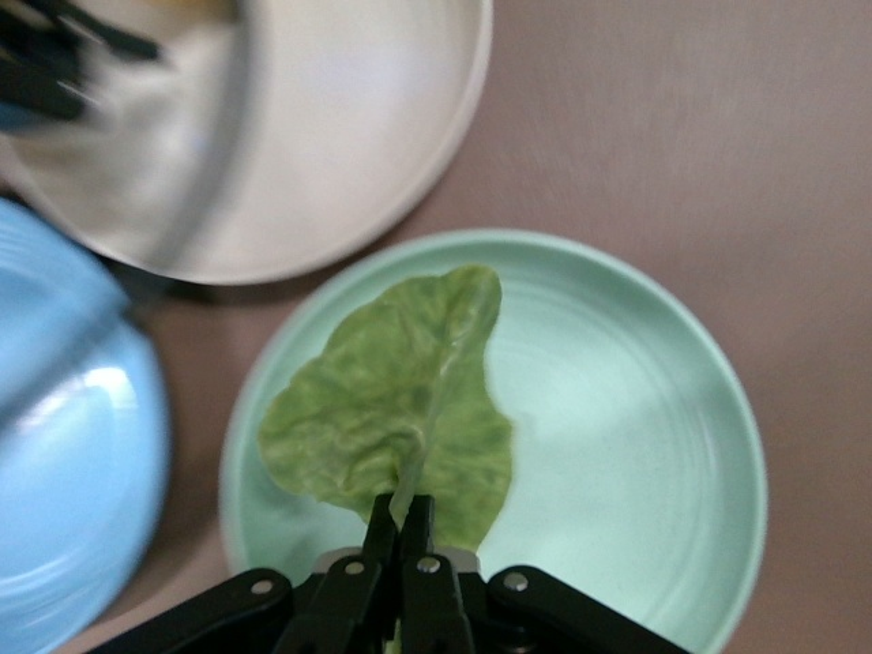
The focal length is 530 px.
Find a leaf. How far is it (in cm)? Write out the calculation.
Position in the image: (388, 412)
Edge pixels: (364, 517), (447, 273)
Size in the image = √((447 - 364)² + (517 - 273)²) = 258 px
Physical size ≈ 7.7 cm
Distance from the camera = focal length · physical size / size in the image = 530 · 7.7 / 258 = 15.8 cm
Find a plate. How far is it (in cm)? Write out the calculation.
Position in the image: (83, 423)
Edge pixels: (84, 251), (84, 627)
Size in the image = 627 - 251 = 376 px
Physical size ≈ 14.8 cm
Distance from the camera = focal length · physical size / size in the image = 530 · 14.8 / 376 = 20.9 cm
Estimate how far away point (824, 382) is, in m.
0.216
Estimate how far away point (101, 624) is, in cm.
22.9
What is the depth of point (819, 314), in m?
0.216
